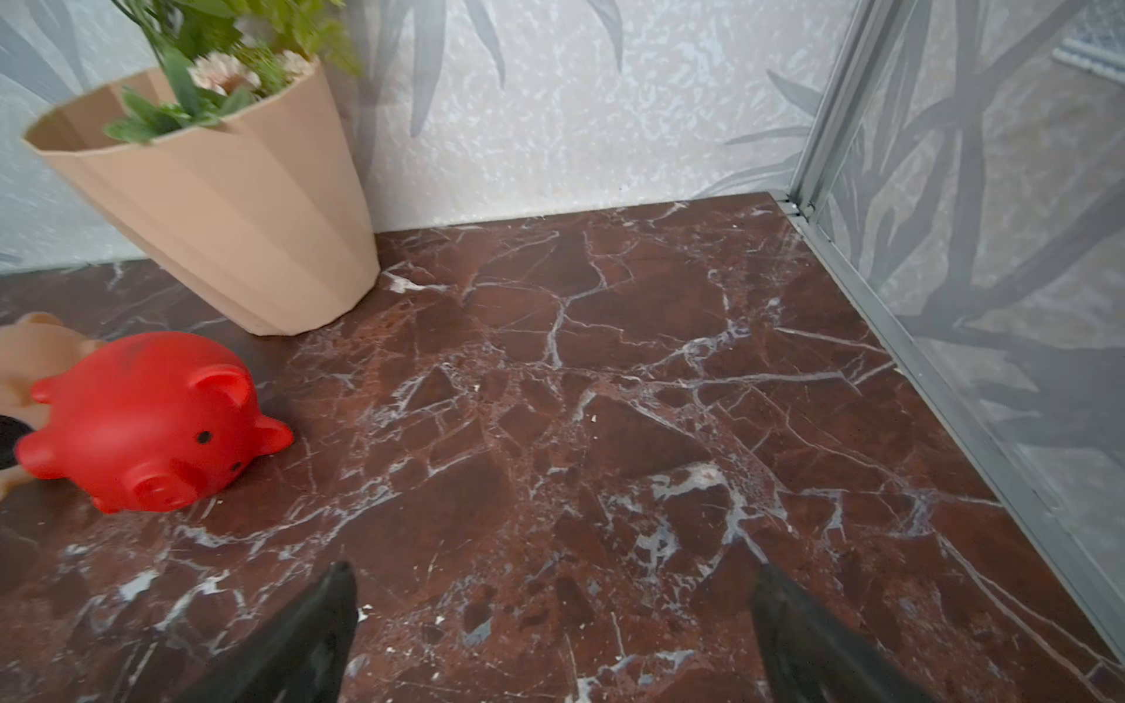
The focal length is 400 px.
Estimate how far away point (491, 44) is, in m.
0.403
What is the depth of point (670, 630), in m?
0.224
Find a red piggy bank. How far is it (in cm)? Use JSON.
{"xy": [158, 426], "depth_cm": 23.8}
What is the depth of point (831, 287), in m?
0.375
